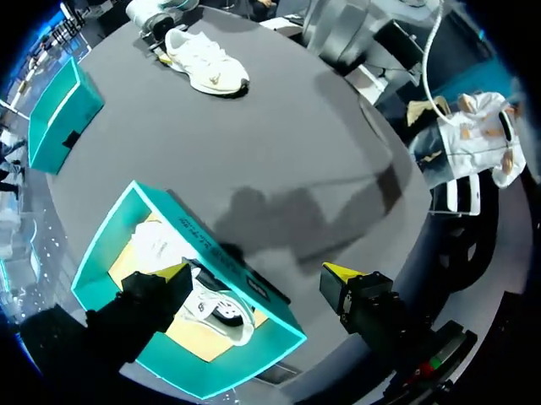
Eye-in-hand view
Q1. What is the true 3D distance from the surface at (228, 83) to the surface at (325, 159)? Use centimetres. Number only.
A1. 28.7

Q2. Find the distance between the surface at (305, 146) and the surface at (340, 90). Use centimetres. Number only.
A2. 25.0

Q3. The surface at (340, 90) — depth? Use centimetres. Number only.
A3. 43.2

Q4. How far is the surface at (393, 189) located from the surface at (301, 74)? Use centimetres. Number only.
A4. 43.6

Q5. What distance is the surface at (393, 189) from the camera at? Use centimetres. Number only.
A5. 43.5

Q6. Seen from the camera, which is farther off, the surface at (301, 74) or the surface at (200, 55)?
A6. surface at (301, 74)

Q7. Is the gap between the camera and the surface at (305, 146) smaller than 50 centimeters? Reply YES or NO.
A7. YES.

